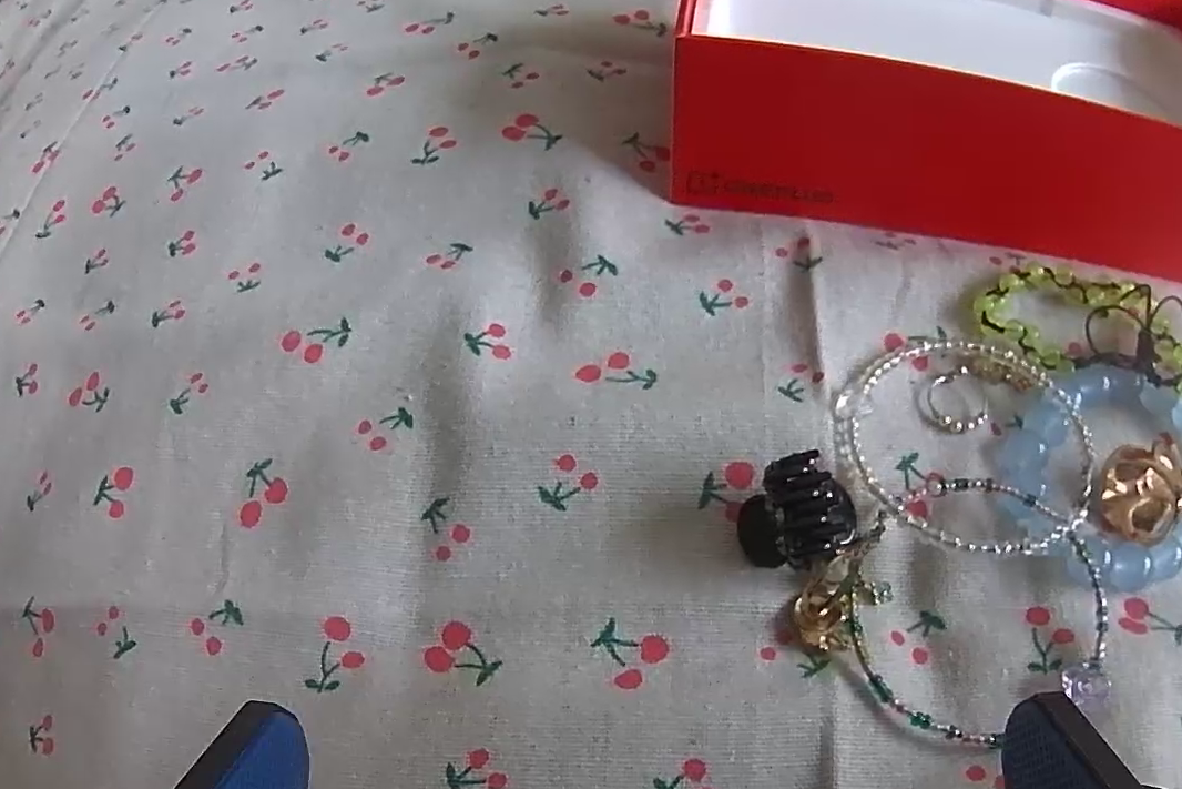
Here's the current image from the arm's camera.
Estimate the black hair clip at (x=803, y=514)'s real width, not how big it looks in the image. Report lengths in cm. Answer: Measured across, the black hair clip at (x=803, y=514) comes to 2.5 cm.
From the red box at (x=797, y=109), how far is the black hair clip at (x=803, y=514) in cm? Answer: The straight-line distance between the red box at (x=797, y=109) and the black hair clip at (x=803, y=514) is 10.4 cm.
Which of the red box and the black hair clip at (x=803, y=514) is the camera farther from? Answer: Depth comparison of the red box and the black hair clip at (x=803, y=514): the farther is the red box.
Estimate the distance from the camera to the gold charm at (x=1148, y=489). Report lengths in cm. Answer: The camera sees the gold charm at (x=1148, y=489) at a depth of 17.7 cm.
